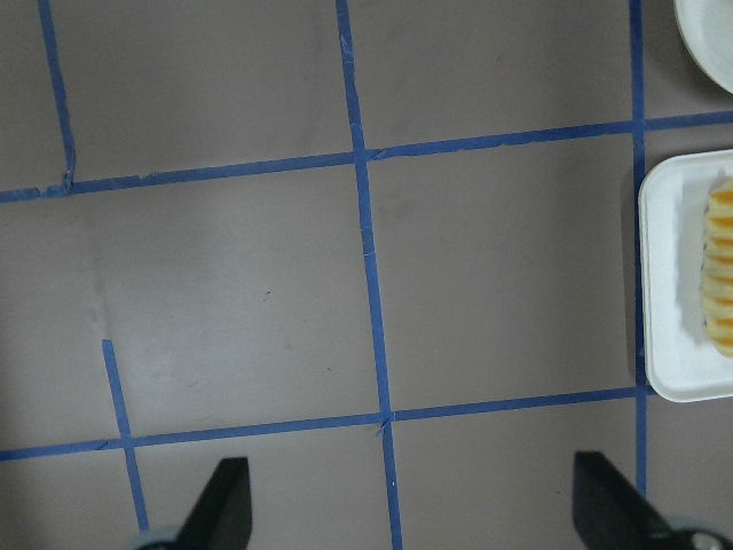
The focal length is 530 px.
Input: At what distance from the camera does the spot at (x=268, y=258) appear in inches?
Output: ~18.6 inches.
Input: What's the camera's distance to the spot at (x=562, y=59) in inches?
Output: ~17.5 inches.
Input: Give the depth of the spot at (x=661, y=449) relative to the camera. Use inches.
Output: ~19.9 inches.
